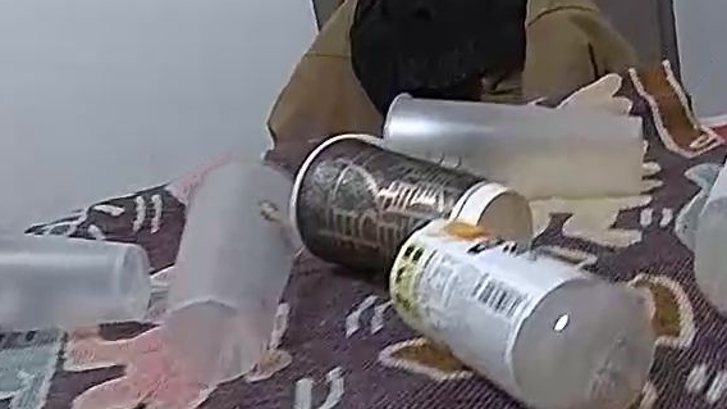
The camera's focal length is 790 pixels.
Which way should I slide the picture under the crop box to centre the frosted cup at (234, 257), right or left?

right

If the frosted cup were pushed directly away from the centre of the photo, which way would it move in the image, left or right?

left

